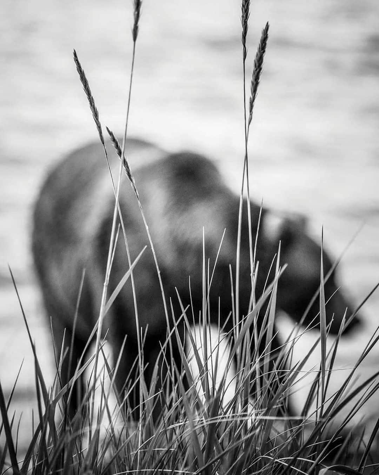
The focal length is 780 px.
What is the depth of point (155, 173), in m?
3.94
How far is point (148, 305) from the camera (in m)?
3.51
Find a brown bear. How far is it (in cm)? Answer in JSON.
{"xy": [177, 251], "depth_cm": 360.4}
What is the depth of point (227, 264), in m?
3.54
